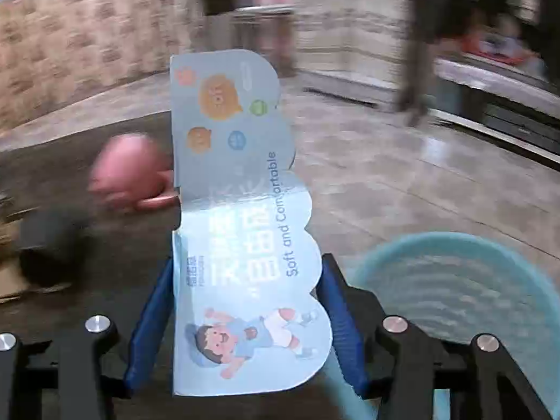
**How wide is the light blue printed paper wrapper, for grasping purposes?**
0.051 m.

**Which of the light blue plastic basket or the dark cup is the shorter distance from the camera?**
The dark cup.

